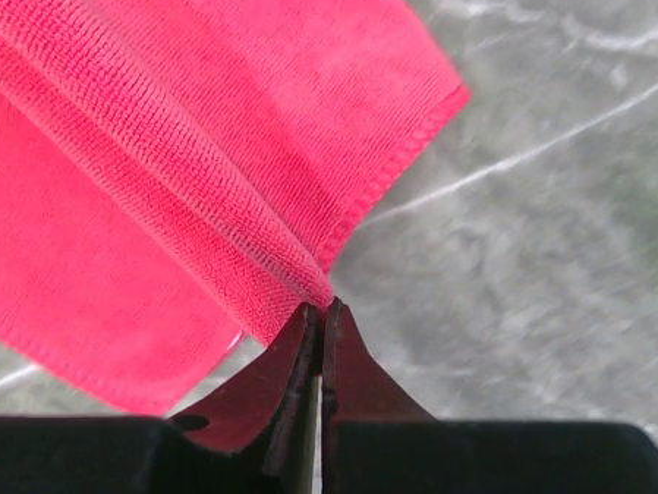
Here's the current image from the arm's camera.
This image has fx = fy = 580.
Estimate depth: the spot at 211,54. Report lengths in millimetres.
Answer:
180 mm.
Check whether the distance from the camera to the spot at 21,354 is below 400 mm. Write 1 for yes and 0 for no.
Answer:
1
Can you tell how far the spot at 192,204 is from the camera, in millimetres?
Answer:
153 mm.
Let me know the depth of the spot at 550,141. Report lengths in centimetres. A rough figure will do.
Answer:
22 cm.
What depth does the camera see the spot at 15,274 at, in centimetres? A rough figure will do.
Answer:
20 cm.
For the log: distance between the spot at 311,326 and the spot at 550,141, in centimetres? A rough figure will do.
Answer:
14 cm.
